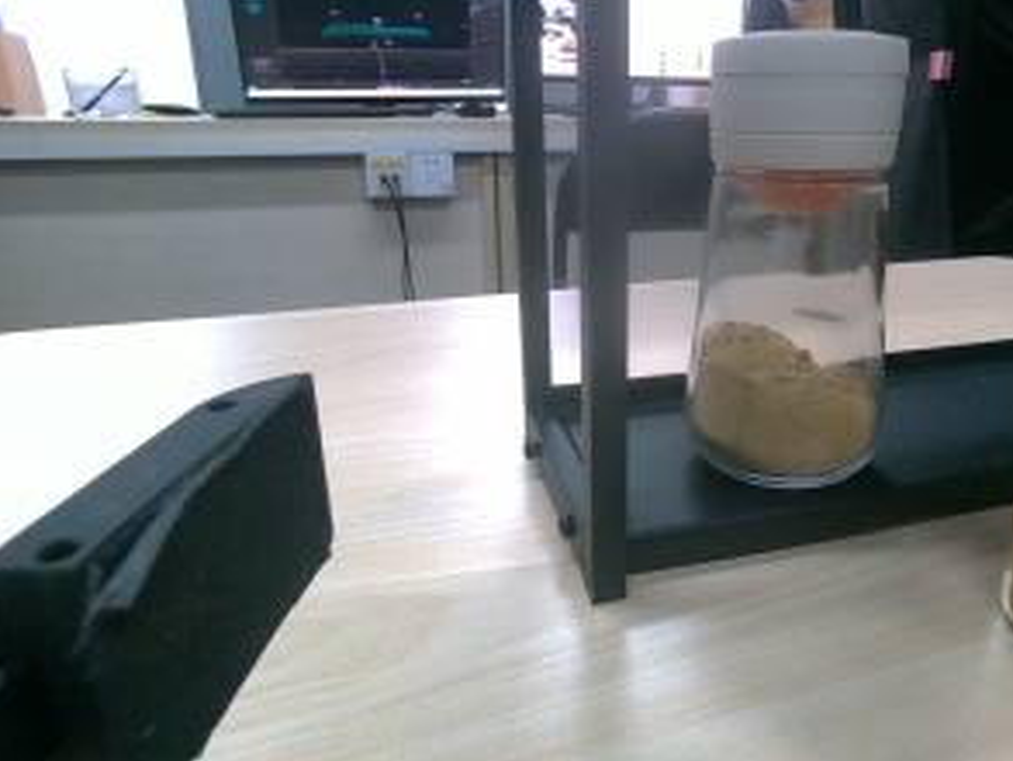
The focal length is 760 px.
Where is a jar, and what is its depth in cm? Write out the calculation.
Pixel: (783, 402)
Edges: (777, 487), (812, 31)
Size in pixels = sqrt((812 - 777)**2 + (487 - 31)**2) = 457 px
Physical size ~ 16.7 cm
Depth = focal length * physical size / size in pixels = 760 * 16.7 / 457 = 27.8 cm
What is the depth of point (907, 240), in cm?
160.1
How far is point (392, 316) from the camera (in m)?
0.621
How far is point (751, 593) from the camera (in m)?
0.262
